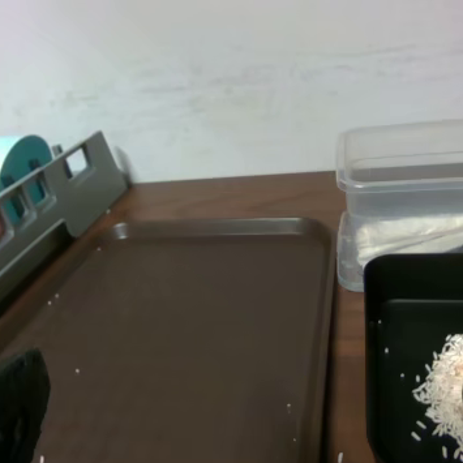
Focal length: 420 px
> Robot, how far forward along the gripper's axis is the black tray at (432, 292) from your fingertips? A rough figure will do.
0.22m.
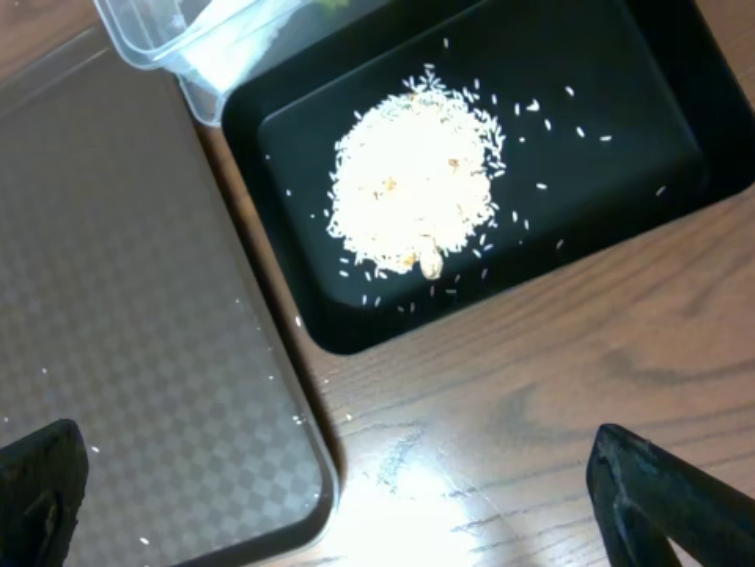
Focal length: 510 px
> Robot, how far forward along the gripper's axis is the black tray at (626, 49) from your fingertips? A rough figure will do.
0.27m.
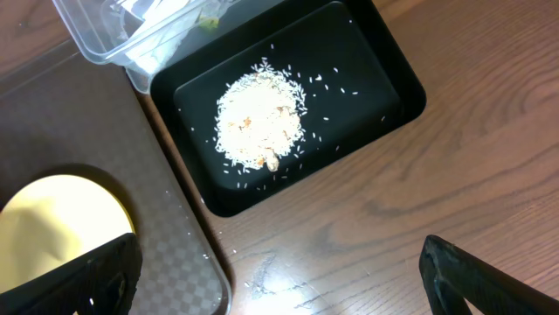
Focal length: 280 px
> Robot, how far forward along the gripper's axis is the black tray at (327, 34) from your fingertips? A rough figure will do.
0.31m.
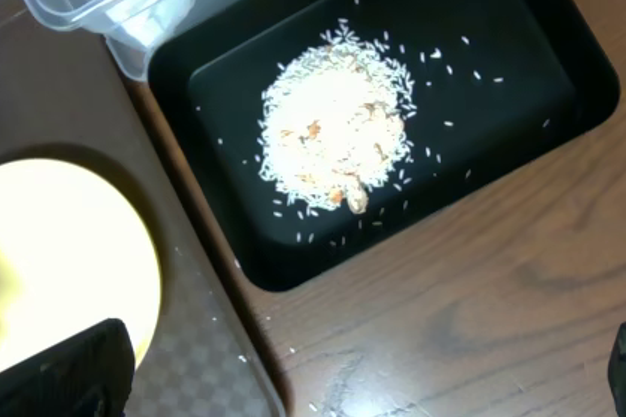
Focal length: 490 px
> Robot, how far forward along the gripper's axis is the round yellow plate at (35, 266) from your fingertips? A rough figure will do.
0.23m.
